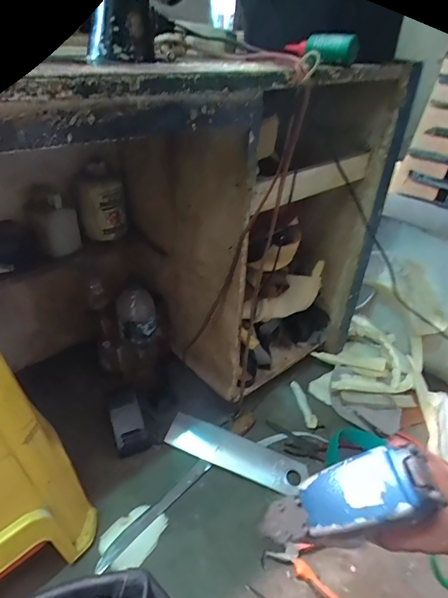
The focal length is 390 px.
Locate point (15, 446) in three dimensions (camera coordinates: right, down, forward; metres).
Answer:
(-0.276, 0.195, 0.510)

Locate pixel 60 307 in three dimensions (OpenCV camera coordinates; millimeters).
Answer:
(-402, 21, 946)

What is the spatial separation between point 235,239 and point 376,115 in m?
0.315

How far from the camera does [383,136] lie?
70.9 centimetres

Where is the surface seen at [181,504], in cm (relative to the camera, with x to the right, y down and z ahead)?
(-8.3, 39.8, 75.1)

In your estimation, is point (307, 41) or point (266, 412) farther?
point (266, 412)

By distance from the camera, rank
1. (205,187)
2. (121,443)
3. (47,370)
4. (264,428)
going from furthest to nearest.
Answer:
(47,370)
(264,428)
(121,443)
(205,187)

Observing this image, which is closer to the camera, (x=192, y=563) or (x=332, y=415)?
(x=192, y=563)

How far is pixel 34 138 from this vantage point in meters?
0.383

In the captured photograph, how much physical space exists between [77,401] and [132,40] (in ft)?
2.666

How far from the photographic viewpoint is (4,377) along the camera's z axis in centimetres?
47.1

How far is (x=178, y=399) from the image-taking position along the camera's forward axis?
959 mm

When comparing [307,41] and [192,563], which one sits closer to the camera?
[307,41]

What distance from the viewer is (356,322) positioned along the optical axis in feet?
3.726

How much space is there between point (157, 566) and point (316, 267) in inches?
26.09

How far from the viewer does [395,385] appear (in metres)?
1.046

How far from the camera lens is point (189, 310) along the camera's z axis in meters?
0.874

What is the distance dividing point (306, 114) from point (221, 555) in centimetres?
74.5

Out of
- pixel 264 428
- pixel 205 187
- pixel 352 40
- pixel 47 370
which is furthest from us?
pixel 47 370

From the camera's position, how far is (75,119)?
397mm

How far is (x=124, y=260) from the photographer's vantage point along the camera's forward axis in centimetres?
99.6

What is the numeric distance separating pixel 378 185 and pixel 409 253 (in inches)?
10.59

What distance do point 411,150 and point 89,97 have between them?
1344 mm
